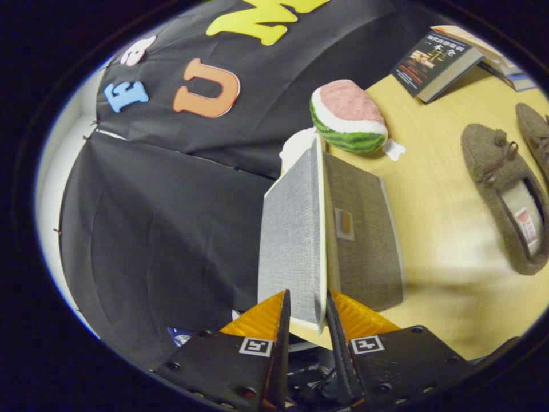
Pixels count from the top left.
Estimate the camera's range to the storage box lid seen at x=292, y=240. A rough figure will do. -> Approx. 22 cm
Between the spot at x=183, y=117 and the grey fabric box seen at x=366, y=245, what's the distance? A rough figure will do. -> Approx. 97 cm
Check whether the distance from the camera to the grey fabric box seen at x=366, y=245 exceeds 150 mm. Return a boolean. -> True
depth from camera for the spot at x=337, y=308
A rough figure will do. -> Approx. 10 cm
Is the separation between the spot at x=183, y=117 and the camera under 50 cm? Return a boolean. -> False
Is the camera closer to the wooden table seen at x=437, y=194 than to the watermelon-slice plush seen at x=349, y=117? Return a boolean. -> True
